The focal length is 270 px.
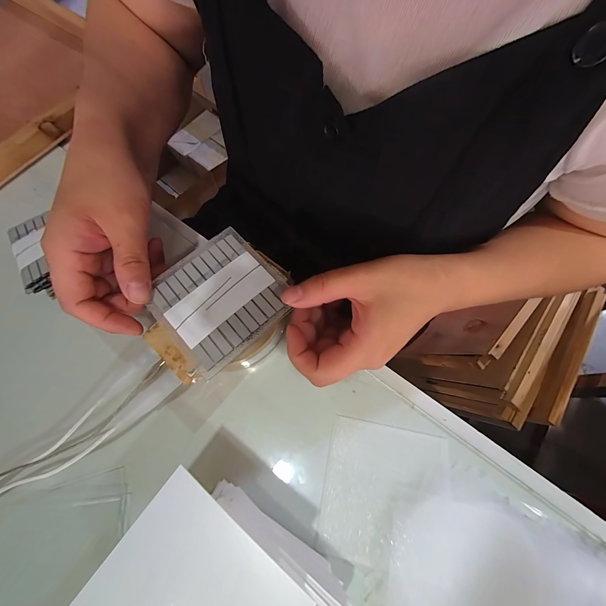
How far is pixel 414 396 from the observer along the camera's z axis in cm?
23.5

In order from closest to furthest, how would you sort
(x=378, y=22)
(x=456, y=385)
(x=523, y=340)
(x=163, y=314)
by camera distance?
(x=378, y=22)
(x=163, y=314)
(x=523, y=340)
(x=456, y=385)

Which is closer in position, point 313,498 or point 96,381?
point 313,498

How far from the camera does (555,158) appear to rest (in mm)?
152

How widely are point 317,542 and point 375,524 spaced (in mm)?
44

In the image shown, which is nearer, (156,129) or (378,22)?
(378,22)

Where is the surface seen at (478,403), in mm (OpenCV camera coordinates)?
(358, 205, 553)

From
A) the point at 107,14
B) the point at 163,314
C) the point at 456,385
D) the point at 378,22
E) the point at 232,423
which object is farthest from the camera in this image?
the point at 456,385

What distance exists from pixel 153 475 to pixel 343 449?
5.90 inches

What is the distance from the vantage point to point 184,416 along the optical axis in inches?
8.92

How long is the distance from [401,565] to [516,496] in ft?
0.334

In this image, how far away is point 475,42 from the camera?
0.131 metres

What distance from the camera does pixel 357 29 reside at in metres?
0.148

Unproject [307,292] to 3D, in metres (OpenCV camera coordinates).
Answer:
(0.003, -0.007, 0.188)

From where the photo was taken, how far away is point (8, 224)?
0.977 ft

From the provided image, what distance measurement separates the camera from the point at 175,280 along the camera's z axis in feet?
0.693

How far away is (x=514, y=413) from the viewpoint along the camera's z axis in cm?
50.8

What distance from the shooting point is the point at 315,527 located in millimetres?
200

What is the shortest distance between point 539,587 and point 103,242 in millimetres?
359

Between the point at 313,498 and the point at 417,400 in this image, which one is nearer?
the point at 313,498

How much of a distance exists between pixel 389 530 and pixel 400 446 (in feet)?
0.183

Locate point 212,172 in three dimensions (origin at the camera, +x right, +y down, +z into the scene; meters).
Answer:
(-0.240, -0.346, 0.724)

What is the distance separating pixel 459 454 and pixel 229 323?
0.207 meters
